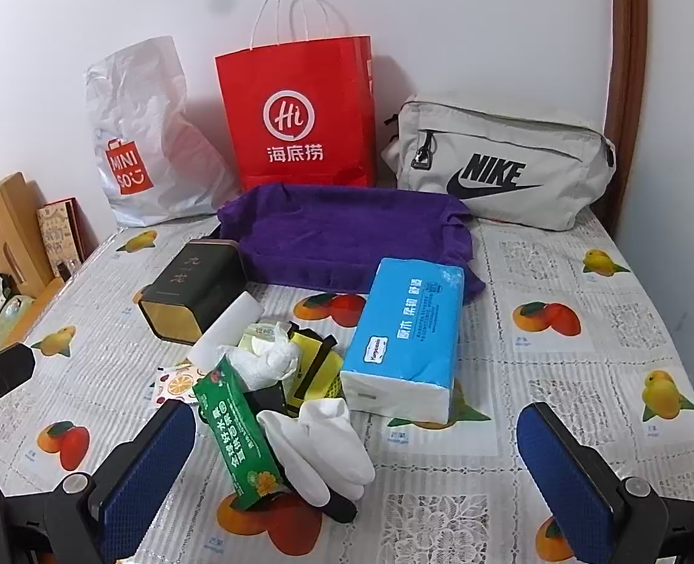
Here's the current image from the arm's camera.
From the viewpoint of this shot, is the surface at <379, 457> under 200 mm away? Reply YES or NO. NO
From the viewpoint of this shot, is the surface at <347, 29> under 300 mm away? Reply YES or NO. NO
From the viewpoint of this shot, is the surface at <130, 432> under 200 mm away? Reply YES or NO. NO
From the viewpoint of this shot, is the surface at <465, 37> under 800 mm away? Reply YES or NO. YES
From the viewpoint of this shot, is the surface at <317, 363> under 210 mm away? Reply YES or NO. NO
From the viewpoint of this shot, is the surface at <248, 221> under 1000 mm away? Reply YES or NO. YES
